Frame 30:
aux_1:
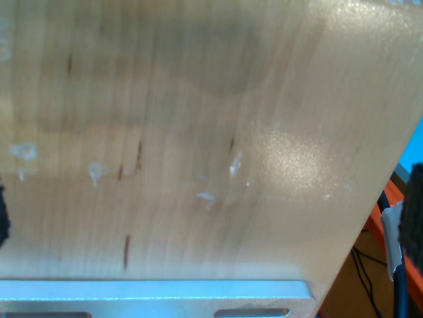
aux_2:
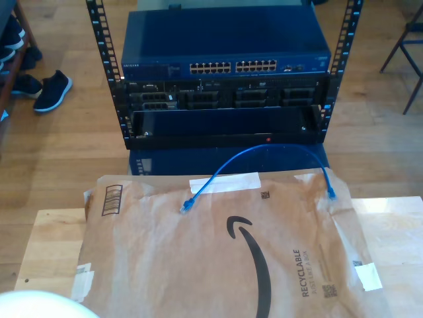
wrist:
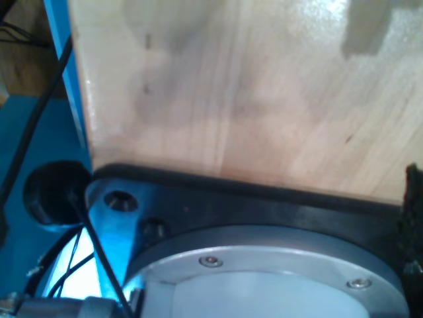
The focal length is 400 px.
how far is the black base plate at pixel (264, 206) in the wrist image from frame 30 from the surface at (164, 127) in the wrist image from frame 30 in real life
Roughly 1.6 inches.
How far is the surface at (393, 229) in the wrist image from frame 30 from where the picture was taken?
Roughly 5.2 inches.
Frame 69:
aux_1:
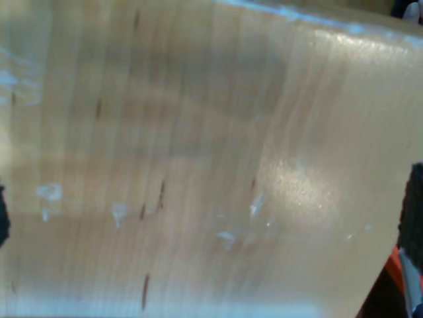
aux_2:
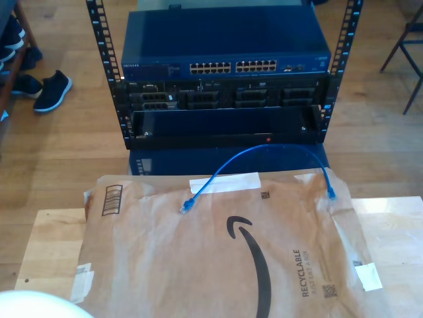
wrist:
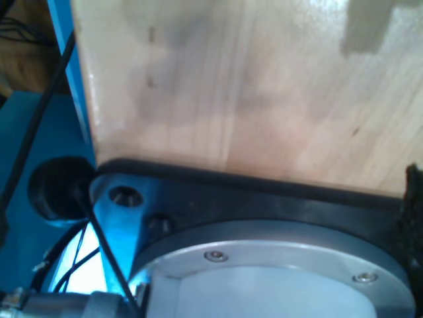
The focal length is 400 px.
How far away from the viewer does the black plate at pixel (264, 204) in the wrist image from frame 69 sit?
Roughly 5.1 inches.
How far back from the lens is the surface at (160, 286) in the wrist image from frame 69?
Roughly 6.0 inches.
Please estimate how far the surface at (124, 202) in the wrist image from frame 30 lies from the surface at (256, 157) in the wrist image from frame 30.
Roughly 1.9 inches.
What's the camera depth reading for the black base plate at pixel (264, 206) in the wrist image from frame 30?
Roughly 5.0 inches.
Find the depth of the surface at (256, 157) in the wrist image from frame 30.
Roughly 4.7 inches.
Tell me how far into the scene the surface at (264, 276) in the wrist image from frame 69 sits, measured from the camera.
Roughly 5.4 inches.
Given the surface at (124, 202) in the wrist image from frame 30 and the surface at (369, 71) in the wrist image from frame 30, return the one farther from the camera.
The surface at (124, 202) in the wrist image from frame 30.
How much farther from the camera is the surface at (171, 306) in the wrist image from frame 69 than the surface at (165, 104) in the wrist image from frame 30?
1.5 inches.
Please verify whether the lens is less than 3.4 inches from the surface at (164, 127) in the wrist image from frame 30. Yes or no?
No.
